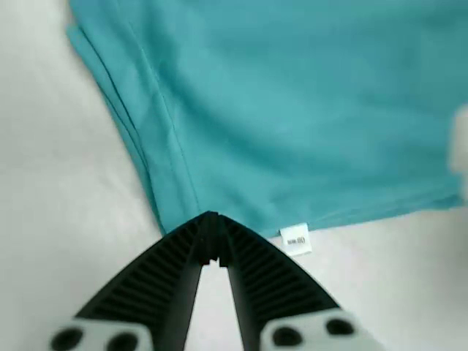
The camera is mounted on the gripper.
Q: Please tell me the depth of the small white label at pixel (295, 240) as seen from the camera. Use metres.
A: 0.181 m
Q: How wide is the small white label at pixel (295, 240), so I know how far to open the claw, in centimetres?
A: 1.5 cm
